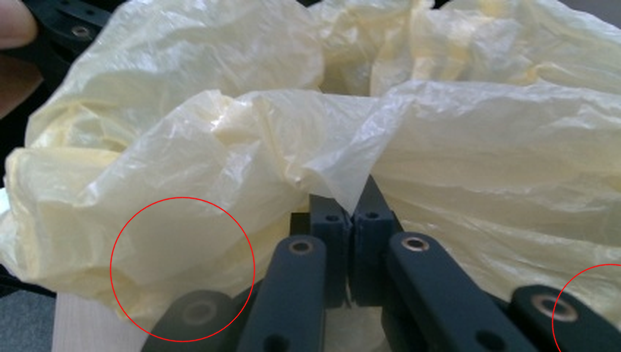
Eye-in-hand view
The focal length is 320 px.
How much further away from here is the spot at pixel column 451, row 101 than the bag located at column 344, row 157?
0.020 metres
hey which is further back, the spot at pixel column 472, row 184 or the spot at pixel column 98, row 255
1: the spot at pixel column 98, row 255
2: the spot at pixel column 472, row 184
2
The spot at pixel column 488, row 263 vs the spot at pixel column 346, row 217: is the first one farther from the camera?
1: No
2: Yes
2
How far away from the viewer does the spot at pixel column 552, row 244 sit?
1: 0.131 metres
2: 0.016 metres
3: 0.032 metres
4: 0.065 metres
1
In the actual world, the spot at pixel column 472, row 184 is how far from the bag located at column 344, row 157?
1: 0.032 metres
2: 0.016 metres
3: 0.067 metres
3
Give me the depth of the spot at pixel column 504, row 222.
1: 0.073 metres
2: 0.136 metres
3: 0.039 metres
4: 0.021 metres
2
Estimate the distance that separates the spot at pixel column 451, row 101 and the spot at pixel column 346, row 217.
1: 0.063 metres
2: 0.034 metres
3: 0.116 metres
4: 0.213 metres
1
